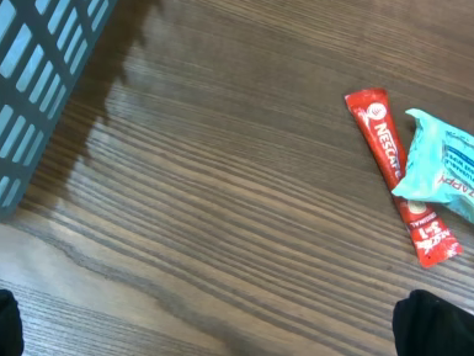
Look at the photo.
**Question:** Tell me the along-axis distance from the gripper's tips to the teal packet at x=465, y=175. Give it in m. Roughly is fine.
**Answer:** 0.20

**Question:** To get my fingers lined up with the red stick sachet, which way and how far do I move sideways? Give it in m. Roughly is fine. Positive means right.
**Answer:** 0.18

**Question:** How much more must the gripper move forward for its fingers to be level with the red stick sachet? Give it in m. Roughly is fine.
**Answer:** 0.19

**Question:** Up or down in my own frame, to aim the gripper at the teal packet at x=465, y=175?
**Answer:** down

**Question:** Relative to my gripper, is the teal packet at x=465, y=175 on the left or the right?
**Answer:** right

